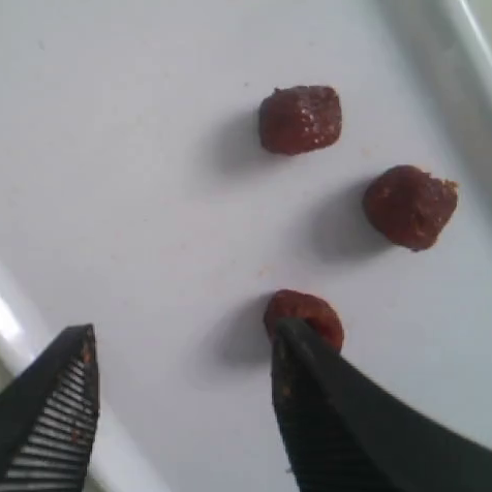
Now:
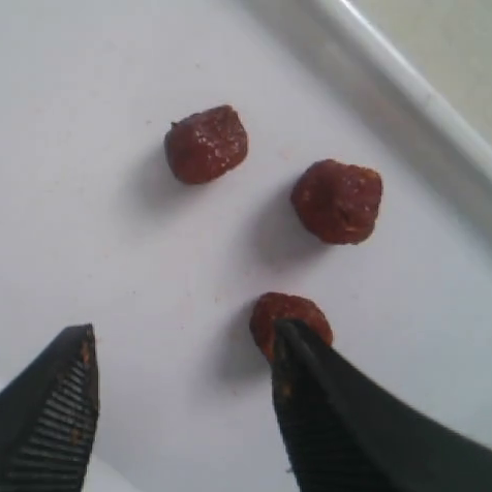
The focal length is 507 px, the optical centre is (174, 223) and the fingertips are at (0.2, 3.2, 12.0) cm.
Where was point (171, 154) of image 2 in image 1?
[264, 119]
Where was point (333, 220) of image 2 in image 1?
[406, 221]
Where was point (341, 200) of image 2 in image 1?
[421, 203]
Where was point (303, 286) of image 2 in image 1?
[346, 281]
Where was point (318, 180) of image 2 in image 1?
[401, 181]
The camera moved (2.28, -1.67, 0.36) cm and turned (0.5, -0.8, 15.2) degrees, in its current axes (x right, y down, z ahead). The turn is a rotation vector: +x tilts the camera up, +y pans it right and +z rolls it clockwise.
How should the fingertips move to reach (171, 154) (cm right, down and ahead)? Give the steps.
In image 1: (264, 119)
Lens distortion: small
Without the rotation = (264, 119) rotated by (-0.5, 0.8, -15.2) degrees = (241, 102)
Parallax in x = 241 - 171 = 70 px
Pixels from centre = 241 - 174 = 67 px
Depth = (focal length × move right - pixels from centre × move ahead) / parallax = (507 × 2.28 - 67 × 0.36) / 70 = (1155.96 - 24.12) / 70 = 1131.84 / 70 = 16.2 cm
Right of the camera = (x - centre x) × depth / focal length = (171 - 174) × 16.2 / 507 = -0.1 cm
Down from the camera = (y - centre y) × depth / focal length = (154 - 223) × 16.2 / 507 = -2.2 cm
Offset = (right, down, depth) - fingertips = (-0.1, -2.2, 16.2) - (0.2, 3.2, 12.0) = (-0.3, -5.4, 4.2) cm
Is that point where the fingertips would close? no
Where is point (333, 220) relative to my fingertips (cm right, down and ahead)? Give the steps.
In image 1: (406, 221)
Lens distortion: small
Without the rotation = (406, 221) rotated by (-0.5, 0.8, -15.2) degrees = (406, 163)
Parallax in x = 406 - 333 = 73 px
Pixels from centre = 406 - 174 = 232 px
Depth = (focal length × move right - pixels from centre × move ahead) / parallax = (507 × 2.28 - 232 × 0.36) / 73 = (1155.96 - 83.52) / 73 = 1072.44 / 73 = 14.7 cm
Right of the camera = (x - centre x) × depth / focal length = (333 - 174) × 14.7 / 507 = 4.6 cm
Down from the camera = (y - centre y) × depth / focal length = (220 - 223) × 14.7 / 507 = -0.1 cm
Offset = (right, down, depth) - fingertips = (4.6, -0.1, 14.7) - (0.2, 3.2, 12.0) = (4.4, -3.3, 2.7) cm
Is that point where the fingertips would close? no
